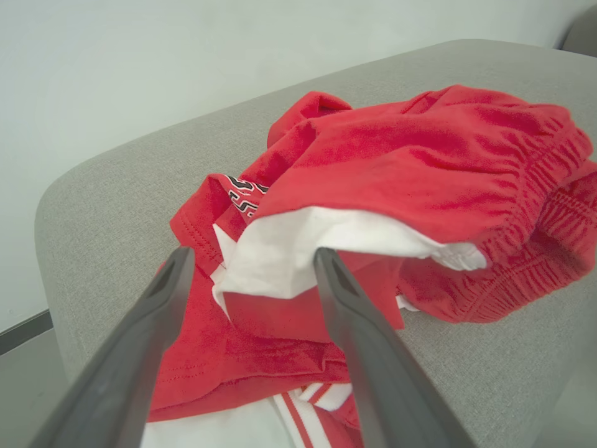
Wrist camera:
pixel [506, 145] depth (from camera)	13.0 centimeters
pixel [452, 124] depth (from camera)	13.6 centimeters
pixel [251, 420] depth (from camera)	13.3 centimeters
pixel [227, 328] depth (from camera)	15.0 centimeters
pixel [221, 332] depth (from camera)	14.9 centimeters
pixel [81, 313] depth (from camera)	19.1 centimeters
